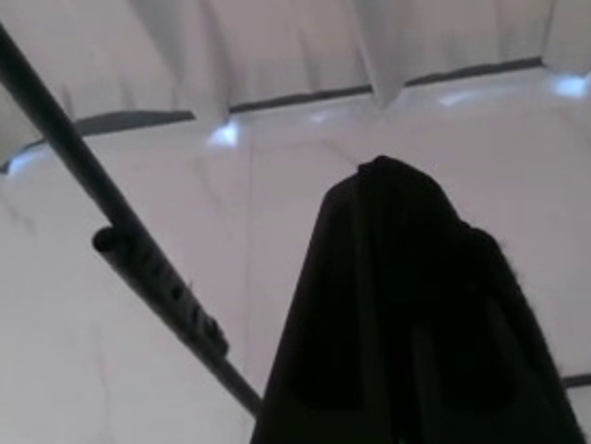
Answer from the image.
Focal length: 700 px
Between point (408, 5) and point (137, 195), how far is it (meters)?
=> 0.704 meters
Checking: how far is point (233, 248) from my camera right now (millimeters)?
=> 1423 millimeters
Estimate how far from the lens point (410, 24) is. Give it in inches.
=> 56.7 inches
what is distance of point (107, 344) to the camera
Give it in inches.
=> 53.4 inches
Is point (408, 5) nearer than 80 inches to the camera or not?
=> Yes
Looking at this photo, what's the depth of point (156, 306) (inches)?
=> 25.9 inches
